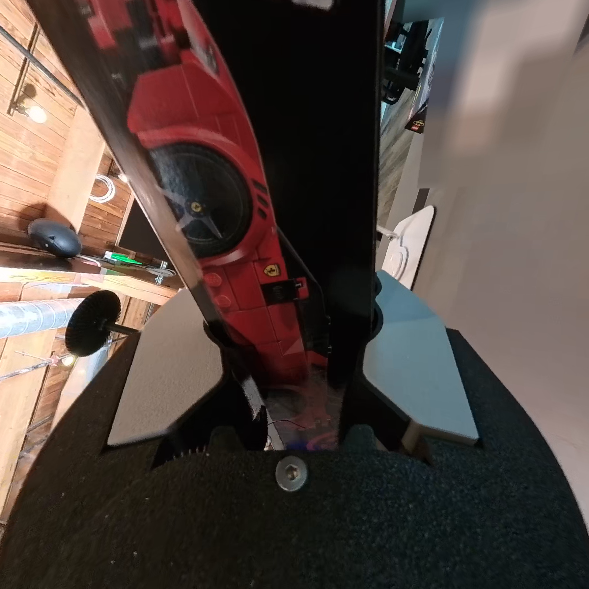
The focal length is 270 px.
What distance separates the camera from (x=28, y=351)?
267.6 cm

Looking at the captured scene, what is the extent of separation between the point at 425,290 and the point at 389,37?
242.4cm

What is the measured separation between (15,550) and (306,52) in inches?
3.88

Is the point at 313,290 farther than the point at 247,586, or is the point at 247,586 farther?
the point at 313,290

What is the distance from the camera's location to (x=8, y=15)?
1.912 meters

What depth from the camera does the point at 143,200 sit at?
6.3 centimetres

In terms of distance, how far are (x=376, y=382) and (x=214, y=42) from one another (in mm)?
81

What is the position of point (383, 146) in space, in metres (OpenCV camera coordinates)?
(1.402, -2.336, 4.121)

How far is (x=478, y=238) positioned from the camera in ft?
1.066

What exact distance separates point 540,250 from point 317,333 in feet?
0.879

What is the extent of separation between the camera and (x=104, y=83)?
4.8 centimetres

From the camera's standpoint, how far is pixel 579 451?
0.567ft

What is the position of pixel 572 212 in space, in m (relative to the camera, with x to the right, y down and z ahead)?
(0.231, -0.069, 0.221)

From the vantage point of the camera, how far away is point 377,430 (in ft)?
0.234

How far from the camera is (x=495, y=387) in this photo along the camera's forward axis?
7.0cm

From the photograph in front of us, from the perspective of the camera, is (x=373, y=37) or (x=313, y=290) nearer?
(x=373, y=37)

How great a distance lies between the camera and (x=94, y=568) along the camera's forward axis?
0.040 m

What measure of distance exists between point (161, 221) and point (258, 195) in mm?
26

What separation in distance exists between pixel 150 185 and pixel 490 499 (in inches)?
3.71

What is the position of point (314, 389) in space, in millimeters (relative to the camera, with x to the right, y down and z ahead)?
(8, 36, 102)
